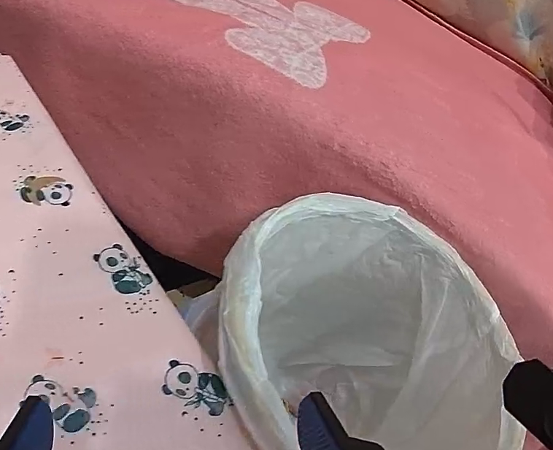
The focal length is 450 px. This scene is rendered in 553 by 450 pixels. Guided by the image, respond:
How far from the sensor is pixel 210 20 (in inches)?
16.05

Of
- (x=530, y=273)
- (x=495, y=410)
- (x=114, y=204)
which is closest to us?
(x=495, y=410)

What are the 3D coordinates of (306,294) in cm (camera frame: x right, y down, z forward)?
(2.8, 6.1, 40.0)

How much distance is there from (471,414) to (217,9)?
0.453 m

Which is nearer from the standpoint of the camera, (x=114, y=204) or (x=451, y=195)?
(x=451, y=195)

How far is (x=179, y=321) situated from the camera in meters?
0.237

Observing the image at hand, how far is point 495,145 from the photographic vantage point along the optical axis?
502 millimetres

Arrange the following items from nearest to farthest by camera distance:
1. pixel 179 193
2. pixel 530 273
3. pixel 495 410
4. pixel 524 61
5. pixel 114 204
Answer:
pixel 495 410 < pixel 530 273 < pixel 179 193 < pixel 114 204 < pixel 524 61

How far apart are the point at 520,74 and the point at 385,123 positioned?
0.646 metres

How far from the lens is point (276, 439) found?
7.57 inches

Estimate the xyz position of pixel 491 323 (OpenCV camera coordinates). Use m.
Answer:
(0.180, 0.072, 0.333)

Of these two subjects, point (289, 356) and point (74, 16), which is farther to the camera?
point (289, 356)

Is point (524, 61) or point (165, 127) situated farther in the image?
point (524, 61)

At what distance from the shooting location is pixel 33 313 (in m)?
0.203

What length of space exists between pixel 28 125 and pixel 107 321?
17.7 cm

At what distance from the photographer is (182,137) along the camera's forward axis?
1.348ft

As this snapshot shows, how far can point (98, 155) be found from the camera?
1.515ft

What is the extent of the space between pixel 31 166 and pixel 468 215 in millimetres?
350

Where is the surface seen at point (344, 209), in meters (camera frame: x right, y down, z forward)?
(0.051, -0.012, 0.332)

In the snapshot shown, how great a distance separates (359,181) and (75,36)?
30.0cm

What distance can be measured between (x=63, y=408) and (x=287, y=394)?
13.06 inches

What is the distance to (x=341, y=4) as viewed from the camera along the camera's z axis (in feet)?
2.076

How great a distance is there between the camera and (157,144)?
0.426 meters
